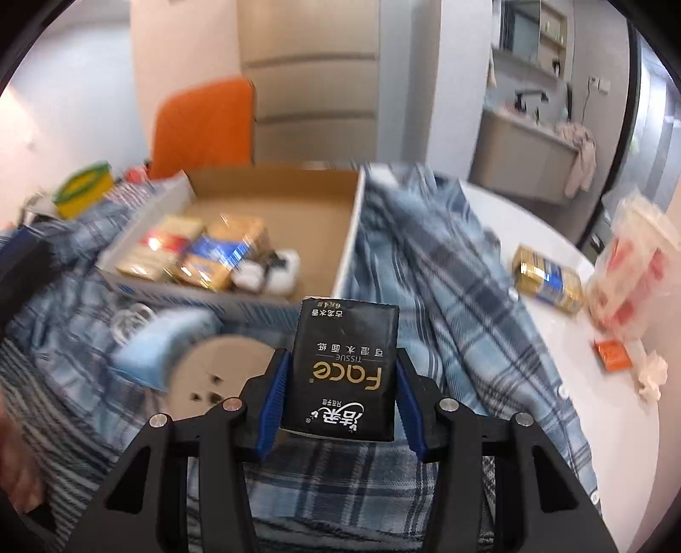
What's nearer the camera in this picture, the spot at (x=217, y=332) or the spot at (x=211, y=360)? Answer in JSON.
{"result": "spot at (x=211, y=360)"}
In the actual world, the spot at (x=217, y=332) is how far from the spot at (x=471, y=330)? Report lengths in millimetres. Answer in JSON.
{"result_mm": 178}
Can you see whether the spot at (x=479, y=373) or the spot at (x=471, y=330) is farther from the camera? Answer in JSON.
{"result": "spot at (x=471, y=330)"}
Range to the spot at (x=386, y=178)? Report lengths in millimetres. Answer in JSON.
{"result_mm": 372}
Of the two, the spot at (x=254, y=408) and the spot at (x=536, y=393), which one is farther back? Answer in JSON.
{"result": "spot at (x=536, y=393)"}
